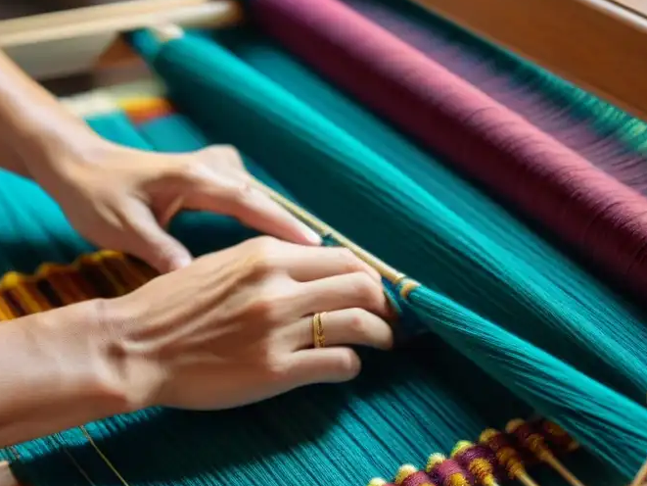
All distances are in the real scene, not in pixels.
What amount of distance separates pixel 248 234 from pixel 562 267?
0.87 feet

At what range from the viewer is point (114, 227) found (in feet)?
3.31

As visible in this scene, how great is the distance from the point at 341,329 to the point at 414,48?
0.47 meters

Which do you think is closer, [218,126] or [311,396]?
[311,396]

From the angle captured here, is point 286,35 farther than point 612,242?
Yes

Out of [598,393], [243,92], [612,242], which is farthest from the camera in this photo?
[243,92]

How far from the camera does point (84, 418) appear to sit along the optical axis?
806 millimetres

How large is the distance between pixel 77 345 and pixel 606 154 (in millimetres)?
507

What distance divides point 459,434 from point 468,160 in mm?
320

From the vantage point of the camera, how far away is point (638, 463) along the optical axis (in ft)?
2.42

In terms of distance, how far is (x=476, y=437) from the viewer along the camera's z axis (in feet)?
2.74

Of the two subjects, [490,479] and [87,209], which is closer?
[490,479]

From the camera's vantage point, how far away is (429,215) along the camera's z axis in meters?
0.96

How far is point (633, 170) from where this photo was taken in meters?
1.04

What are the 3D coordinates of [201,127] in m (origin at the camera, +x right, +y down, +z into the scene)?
(-0.13, -0.12, 1.24)

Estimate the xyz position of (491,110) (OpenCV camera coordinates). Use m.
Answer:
(0.15, -0.12, 1.08)

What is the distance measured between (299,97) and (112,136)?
0.64ft

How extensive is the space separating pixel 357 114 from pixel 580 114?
0.72 feet

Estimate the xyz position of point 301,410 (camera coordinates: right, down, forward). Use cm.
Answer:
(-2, 12, 86)

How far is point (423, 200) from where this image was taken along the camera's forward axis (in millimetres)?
974

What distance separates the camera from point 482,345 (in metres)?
0.83

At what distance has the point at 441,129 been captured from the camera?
43.5 inches

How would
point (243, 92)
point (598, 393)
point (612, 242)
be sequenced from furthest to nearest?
1. point (243, 92)
2. point (612, 242)
3. point (598, 393)
